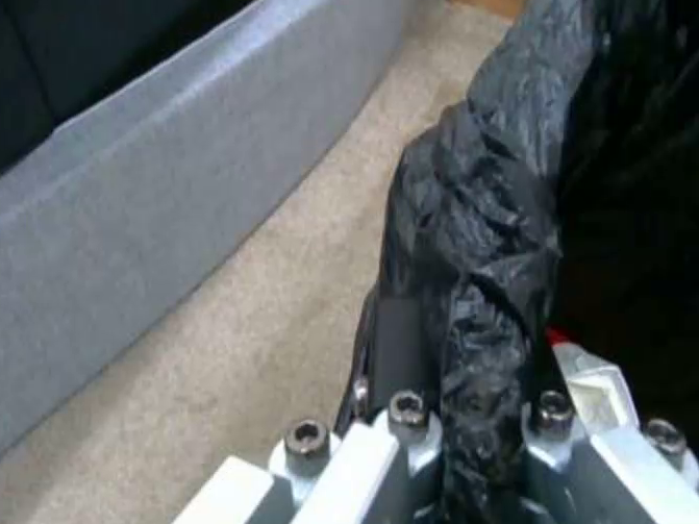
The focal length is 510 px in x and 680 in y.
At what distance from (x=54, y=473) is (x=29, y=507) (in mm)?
27

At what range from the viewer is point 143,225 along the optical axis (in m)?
0.515

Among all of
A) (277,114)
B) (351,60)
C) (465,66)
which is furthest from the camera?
(465,66)

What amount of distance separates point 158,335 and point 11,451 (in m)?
0.149

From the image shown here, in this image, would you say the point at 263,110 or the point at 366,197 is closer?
the point at 263,110

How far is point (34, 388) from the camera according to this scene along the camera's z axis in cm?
49.5

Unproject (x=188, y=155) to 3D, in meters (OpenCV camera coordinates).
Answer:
(-0.157, -0.078, 0.523)

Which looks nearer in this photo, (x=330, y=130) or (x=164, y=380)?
(x=164, y=380)

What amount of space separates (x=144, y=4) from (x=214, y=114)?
0.093 m

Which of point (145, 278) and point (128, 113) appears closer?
point (128, 113)

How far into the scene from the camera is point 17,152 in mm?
433

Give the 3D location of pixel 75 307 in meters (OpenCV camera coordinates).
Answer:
(-0.250, 0.032, 0.493)

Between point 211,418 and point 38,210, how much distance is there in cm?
20.2

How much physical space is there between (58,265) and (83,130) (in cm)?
9.0

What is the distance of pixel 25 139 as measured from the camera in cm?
43.5

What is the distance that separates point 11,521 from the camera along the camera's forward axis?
0.471m

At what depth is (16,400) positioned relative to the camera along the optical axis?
48.5 centimetres

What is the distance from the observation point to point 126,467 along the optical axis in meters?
0.492

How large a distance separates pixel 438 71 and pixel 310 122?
27.0cm

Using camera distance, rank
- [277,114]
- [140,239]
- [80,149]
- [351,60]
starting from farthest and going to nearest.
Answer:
1. [351,60]
2. [277,114]
3. [140,239]
4. [80,149]

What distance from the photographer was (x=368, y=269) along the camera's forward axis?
0.604m

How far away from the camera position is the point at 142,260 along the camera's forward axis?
52.8cm

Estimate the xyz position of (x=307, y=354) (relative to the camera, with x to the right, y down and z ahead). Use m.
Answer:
(-0.042, 0.075, 0.549)
